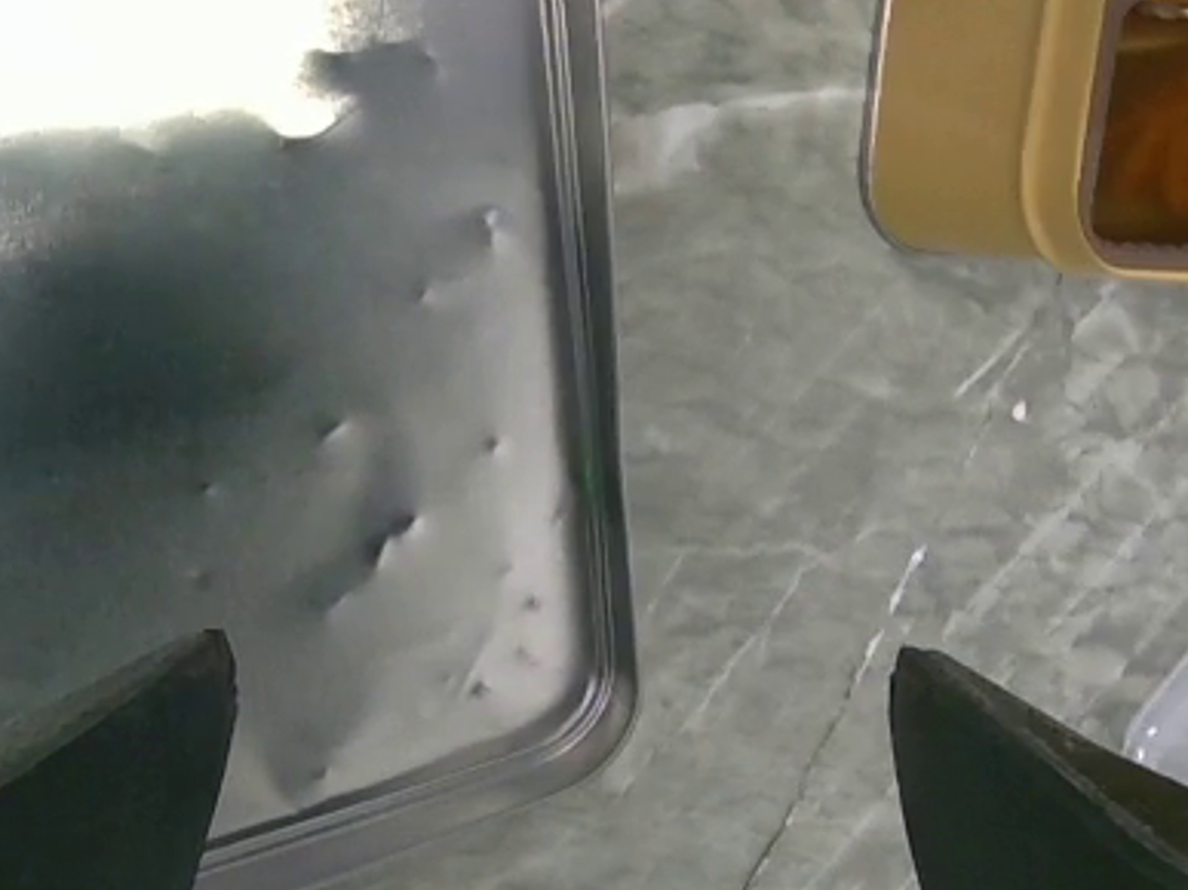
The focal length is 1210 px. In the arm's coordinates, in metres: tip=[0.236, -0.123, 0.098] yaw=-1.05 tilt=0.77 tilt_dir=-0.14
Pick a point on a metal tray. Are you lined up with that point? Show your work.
Metal tray: pixel (124, 204)
Going straight down, the gripper lands at: (331, 498)
Error right in the picture ≈ -0.031 m
Error up in the picture ≈ 0.054 m
Picture right, in the arm's axes = (cos(yaw), sin(yaw)) = (cos(-1.05), sin(-1.05)) = (0.498, -0.867)
Picture up, in the arm's axes = (-sin(yaw), cos(yaw)) = (0.867, 0.498)
Move = error right · picture right + error up · picture up = -0.031 · (0.498, -0.867) + 0.054 · (0.867, 0.498) = (0.031, 0.054) m
Target = tip + move = (0.236, -0.123) + (0.031, 0.054) = (0.267, -0.069) m
Length of the move = √(0.031² + 0.054²) = 0.062 m
Lined up (within 0.02 m)? 0.062 ≥ 0.02, so no
